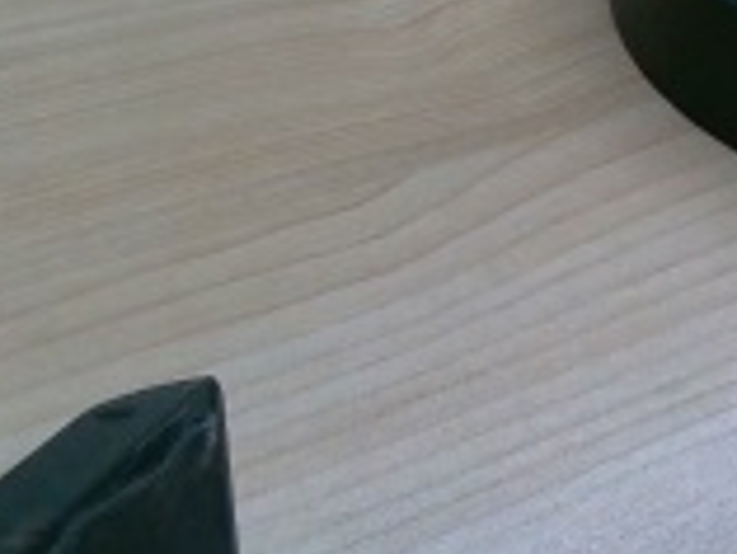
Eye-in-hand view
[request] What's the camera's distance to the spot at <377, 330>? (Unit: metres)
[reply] 0.18 metres
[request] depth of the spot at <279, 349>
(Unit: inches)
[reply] 7 inches
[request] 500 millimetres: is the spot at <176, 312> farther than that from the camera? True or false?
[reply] False
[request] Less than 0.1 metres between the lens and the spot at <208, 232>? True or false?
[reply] False
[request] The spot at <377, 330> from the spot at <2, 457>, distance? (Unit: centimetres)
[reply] 6 centimetres
